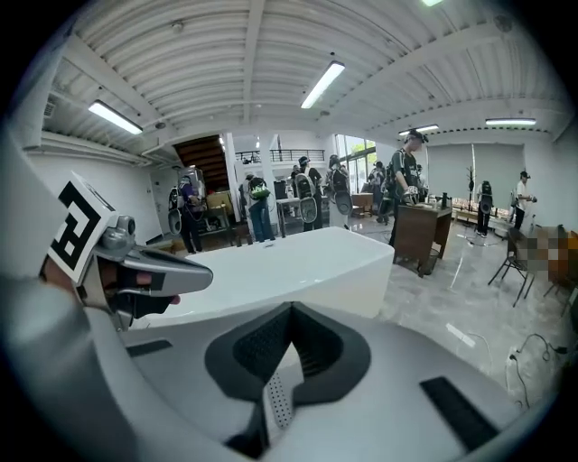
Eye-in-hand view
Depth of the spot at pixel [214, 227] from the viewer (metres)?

3.047 m

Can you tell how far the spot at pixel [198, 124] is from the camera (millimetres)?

2143 mm

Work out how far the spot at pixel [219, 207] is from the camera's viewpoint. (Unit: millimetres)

2674 mm

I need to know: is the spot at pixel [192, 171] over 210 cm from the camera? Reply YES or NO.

YES

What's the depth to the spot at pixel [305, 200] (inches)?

89.1 in

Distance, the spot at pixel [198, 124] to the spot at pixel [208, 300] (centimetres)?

359.6 cm

